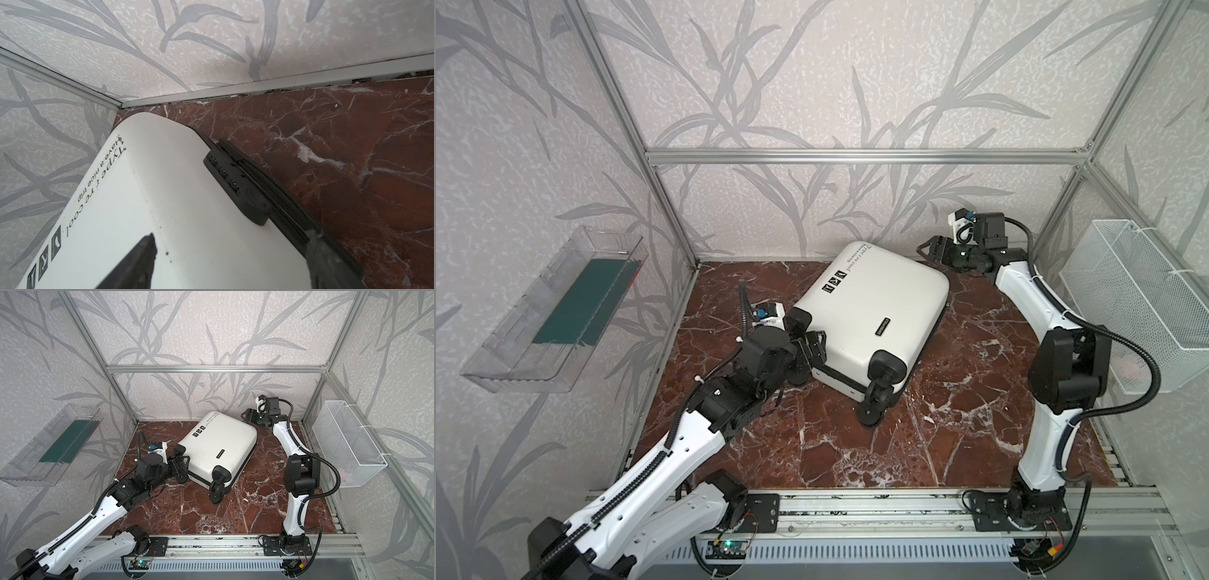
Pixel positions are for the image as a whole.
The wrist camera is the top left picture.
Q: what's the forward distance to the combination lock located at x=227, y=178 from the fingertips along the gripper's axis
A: Roughly 8.3 centimeters.
